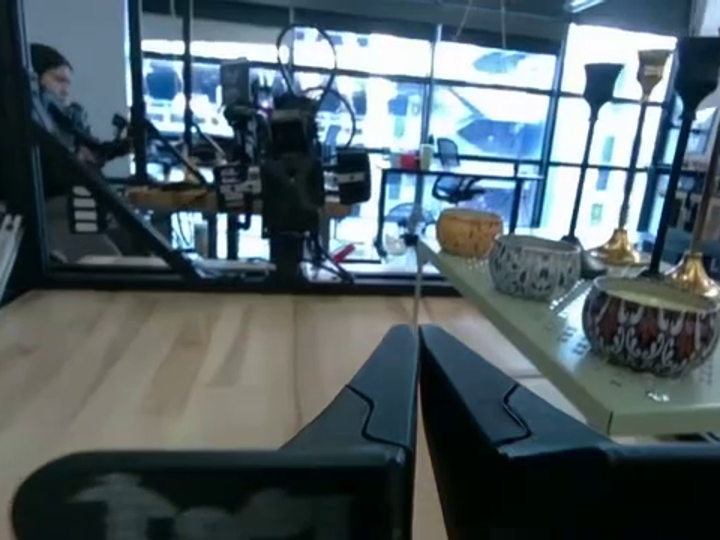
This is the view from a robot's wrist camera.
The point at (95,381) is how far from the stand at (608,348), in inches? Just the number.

17.9

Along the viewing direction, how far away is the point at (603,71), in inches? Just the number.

17.5

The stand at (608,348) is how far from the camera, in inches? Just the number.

9.2

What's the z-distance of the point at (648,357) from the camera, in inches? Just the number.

8.7

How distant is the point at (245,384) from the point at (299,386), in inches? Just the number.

2.1

